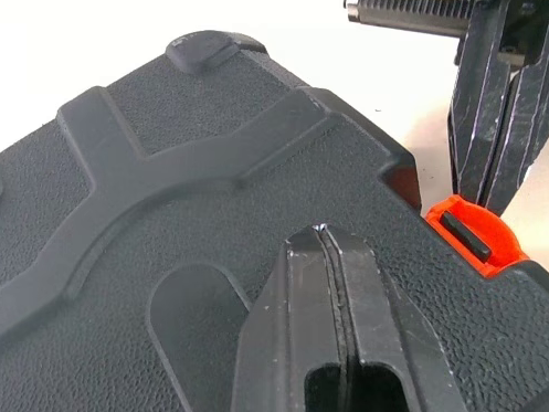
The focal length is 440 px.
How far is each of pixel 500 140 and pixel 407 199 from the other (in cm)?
3.3

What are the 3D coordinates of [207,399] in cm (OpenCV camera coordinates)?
(-1.4, 4.1, 9.2)

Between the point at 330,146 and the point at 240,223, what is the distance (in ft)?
0.11

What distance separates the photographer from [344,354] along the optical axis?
0.197ft

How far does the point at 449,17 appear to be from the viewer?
0.521 feet

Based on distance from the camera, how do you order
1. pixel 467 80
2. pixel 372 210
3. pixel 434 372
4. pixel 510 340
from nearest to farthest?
pixel 434 372 → pixel 510 340 → pixel 372 210 → pixel 467 80

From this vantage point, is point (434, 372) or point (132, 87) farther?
point (132, 87)

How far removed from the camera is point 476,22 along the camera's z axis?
0.438 feet

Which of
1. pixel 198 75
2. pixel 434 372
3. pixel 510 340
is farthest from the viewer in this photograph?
pixel 198 75

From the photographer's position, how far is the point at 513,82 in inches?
4.98

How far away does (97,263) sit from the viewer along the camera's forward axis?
121 millimetres

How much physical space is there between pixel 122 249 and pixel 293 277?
66mm

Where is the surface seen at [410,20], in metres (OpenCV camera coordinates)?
(0.051, -0.070, 0.165)

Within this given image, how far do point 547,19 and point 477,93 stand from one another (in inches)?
1.16

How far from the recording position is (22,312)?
0.12 meters

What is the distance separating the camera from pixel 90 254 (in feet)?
0.40

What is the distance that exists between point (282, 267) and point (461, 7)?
13.2 centimetres

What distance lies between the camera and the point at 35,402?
0.345 ft

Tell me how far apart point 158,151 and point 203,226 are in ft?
0.12

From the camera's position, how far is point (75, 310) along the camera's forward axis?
11.5 centimetres

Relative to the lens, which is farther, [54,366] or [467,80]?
[467,80]

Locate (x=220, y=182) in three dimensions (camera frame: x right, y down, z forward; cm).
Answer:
(-1.5, -0.6, 12.4)
